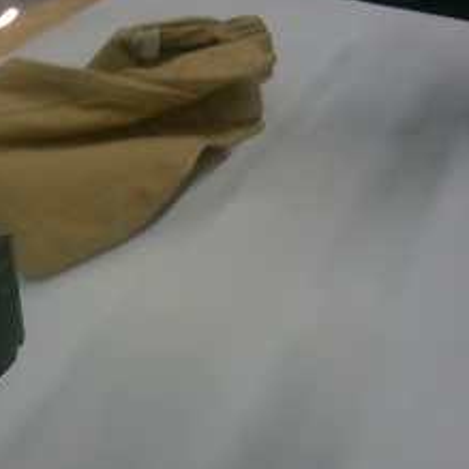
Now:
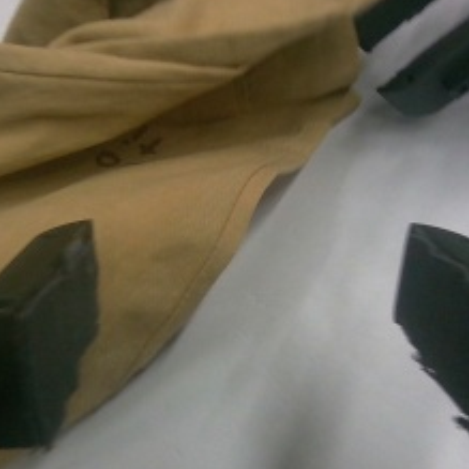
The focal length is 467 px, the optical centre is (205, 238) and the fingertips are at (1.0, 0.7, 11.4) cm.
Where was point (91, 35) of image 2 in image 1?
[131, 73]
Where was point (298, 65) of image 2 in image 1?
[231, 102]
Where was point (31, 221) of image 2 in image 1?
[90, 155]
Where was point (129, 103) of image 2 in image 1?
[147, 104]
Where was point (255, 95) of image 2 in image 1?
[208, 115]
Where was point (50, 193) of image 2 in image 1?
[100, 144]
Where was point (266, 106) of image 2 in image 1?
[213, 121]
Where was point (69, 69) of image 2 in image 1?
[125, 85]
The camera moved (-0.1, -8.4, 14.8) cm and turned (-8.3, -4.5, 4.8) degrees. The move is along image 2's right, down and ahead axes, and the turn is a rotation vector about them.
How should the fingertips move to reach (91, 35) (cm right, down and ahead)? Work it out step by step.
In image 1: (131, 73)
Lens distortion: small
With the camera's turn undone = (131, 73) rotated by (8.3, 4.5, -4.8) degrees = (148, 0)
Disparity in x = 148 − 91 = 57 px
Pixels from centre = 148 − 205 = -57 px
Depth = (focal length × move right − pixels from centre × move ahead) / disparity = (467 × (-0.1) − (-57) × 14.8) / 57 = (-46.7 − (-843.6)) / 57 = 796.9 / 57 = 14.0 cm
Right of the camera = (x − centre x) × depth / focal length = (91 − 205) × 14.0 / 467 = -3.4 cm
Down from the camera = (y − centre y) × depth / focal length = (35 − 238) × 14.0 / 467 = -6.1 cm
From the fingertips = (right, down, depth) − fingertips = (-3.4, -6.1, 14.0) − (1.0, 0.7, 11.4) = (-4.4, -6.8, 2.6) cm
Would closing now pinch that exact spot? no
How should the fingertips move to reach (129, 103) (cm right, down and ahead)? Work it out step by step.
In image 1: (147, 104)
Lens distortion: small
With the camera's turn undone = (147, 104) rotated by (8.3, 4.5, -4.8) degrees = (167, 33)
Disparity in y = 33 − 103 = -70 px
Pixels from centre = 33 − 238 = -205 px
Depth = (focal length × move down − pixels from centre × move ahead) / disparity = (467 × (-8.4) − (-205) × 14.8) / (-70) = (-3922.8 − (-3034)) / (-70) = -888.8 / (-70) = 12.7 cm
Right of the camera = (x − centre x) × depth / focal length = (129 − 205) × 12.7 / 467 = -2.1 cm
Down from the camera = (y − centre y) × depth / focal length = (103 − 238) × 12.7 / 467 = -3.7 cm
From the fingertips = (right, down, depth) − fingertips = (-2.1, -3.7, 12.7) − (1.0, 0.7, 11.4) = (-3.1, -4.4, 1.3) cm
Would closing now pinch that exact spot? no
